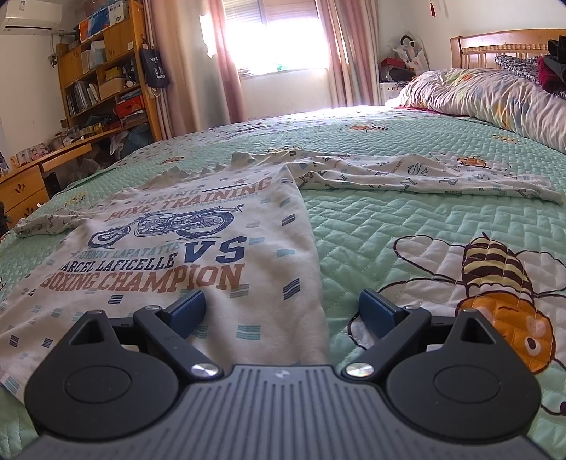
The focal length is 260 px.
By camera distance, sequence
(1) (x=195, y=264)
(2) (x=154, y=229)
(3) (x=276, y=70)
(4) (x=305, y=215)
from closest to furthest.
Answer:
1. (1) (x=195, y=264)
2. (4) (x=305, y=215)
3. (2) (x=154, y=229)
4. (3) (x=276, y=70)

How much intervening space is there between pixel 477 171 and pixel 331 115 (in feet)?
3.51

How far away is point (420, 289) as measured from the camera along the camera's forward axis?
139 millimetres

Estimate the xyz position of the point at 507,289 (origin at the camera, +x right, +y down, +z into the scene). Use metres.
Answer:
(0.137, 0.036, 0.116)

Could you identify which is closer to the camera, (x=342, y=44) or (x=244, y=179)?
(x=244, y=179)

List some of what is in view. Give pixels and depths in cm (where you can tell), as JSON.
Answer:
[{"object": "cream long-sleeved printed cotton shirt", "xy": [198, 248], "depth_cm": 21.5}, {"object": "striped bee", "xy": [501, 294], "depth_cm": 11.5}, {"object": "floral pillow", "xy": [495, 96]}, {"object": "wooden bookshelf", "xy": [107, 77], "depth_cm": 177.2}]

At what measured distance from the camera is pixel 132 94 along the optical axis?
1.82 m

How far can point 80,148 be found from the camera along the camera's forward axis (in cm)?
149.7

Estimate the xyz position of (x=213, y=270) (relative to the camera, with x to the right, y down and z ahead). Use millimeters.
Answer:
(-50, 28, 183)

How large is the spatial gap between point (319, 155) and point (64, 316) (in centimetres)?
41.5

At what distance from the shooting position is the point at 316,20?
92.87 inches

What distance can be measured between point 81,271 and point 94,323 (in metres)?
0.20

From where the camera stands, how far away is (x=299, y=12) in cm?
234.4

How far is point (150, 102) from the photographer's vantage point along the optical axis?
1915mm

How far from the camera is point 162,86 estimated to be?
1.95 meters

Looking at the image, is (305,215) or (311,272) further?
(305,215)

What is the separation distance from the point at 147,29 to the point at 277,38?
1.46 metres

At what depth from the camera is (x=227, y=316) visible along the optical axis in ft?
0.47
